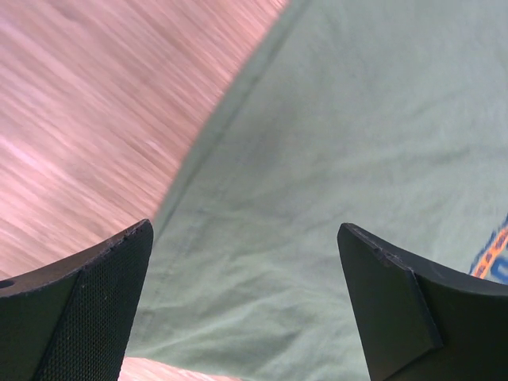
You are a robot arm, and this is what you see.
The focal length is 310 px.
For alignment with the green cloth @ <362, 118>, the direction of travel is right.
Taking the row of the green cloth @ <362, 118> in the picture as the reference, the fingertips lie below it.
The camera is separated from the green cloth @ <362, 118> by 22 centimetres.
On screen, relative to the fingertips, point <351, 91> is higher.
